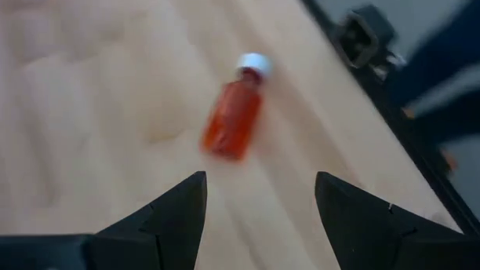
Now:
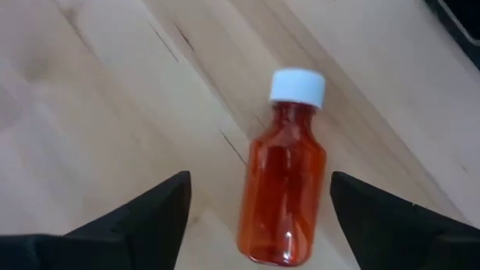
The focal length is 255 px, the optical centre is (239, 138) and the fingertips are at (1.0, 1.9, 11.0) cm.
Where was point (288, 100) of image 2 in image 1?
[249, 67]
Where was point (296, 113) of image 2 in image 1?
[251, 76]
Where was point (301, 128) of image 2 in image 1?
[253, 83]
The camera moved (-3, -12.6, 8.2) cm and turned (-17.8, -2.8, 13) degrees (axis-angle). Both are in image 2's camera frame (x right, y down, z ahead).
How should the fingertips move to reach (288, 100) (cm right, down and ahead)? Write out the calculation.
In image 1: (249, 67)
Lens distortion: small
With the camera's turn undone = (249, 67) rotated by (17.8, 2.8, -13) degrees = (235, -31)
Parallax in y = -31 - 100 = -131 px
Pixels from centre = -31 - 138 = -169 px
Depth = (focal length * move down - pixels from centre * move ahead) / parallax = (255 * (-12.6) - (-169) * 8.2) / (-131) = (-3213 - (-1385.8)) / (-131) = -1827.2 / (-131) = 13.9 cm
Right of the camera = (x - centre x) * depth / focal length = (288 - 239) * 13.9 / 255 = 2.7 cm
Down from the camera = (y - centre y) * depth / focal length = (100 - 138) * 13.9 / 255 = -2.1 cm
From the fingertips = (right, down, depth) - fingertips = (2.7, -2.1, 13.9) - (1.0, 1.9, 11.0) = (1.7, -4.0, 2.9) cm
Would closing now pinch that exact spot? no
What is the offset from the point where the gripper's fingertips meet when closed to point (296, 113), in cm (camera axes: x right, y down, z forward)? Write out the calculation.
In image 1: (251, 76)
Lens distortion: small
With the camera's turn undone = (251, 76) rotated by (17.8, 2.8, -13) degrees = (240, -20)
Parallax in y = -20 - 113 = -133 px
Pixels from centre = -20 - 138 = -158 px
Depth = (focal length * move down - pixels from centre * move ahead) / parallax = (255 * (-12.6) - (-158) * 8.2) / (-133) = (-3213 - (-1295.6)) / (-133) = -1917.4 / (-133) = 14.4 cm
Right of the camera = (x - centre x) * depth / focal length = (296 - 239) * 14.4 / 255 = 3.2 cm
Down from the camera = (y - centre y) * depth / focal length = (113 - 138) * 14.4 / 255 = -1.4 cm
From the fingertips = (right, down, depth) - fingertips = (3.2, -1.4, 14.4) - (1.0, 1.9, 11.0) = (2.2, -3.3, 3.4) cm
Would closing now pinch that exact spot? no
